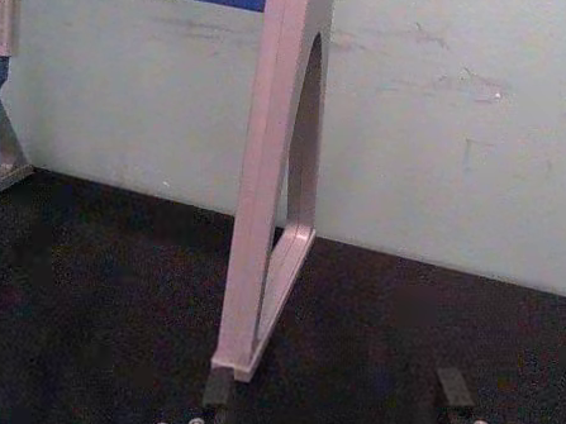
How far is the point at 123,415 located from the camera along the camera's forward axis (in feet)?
0.92

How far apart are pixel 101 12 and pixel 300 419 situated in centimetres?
34.6

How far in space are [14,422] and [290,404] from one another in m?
0.15

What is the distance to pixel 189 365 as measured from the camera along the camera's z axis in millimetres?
313

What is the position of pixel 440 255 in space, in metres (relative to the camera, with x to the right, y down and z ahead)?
(0.138, 0.038, 0.428)

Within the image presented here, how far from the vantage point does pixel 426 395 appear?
0.31 m

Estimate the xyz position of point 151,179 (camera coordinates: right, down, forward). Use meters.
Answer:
(-0.124, -0.031, 0.480)

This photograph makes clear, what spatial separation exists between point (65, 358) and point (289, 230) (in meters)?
0.19

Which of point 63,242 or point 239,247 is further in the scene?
point 63,242

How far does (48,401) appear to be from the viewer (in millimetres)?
285

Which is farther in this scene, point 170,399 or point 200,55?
point 200,55

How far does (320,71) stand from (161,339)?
0.20 metres

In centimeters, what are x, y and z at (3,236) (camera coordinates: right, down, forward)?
(-22.2, 1.9, 40.7)

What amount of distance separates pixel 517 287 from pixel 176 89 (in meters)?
0.33

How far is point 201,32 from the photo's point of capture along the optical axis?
39.8cm

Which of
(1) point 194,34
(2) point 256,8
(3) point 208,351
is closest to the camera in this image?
(2) point 256,8

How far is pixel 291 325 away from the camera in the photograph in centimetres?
35.0

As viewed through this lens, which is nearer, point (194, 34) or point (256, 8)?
point (256, 8)

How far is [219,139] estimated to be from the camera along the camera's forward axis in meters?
0.44

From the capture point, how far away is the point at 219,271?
0.39 metres

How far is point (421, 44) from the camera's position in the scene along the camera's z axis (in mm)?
353

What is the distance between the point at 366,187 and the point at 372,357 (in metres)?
0.15

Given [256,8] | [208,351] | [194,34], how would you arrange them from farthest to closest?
[194,34] > [208,351] > [256,8]
